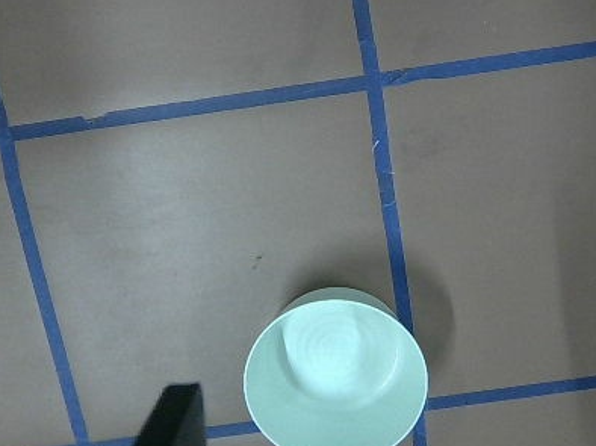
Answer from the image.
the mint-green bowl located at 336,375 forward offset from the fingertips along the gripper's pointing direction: 324 mm
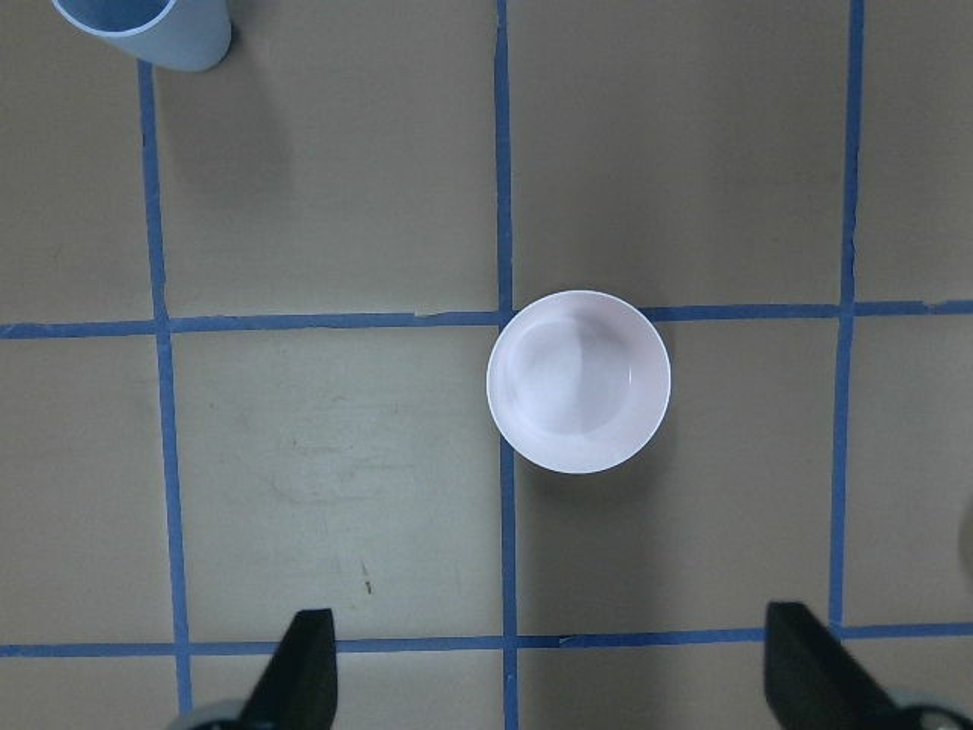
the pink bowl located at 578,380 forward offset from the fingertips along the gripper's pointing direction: 339 mm
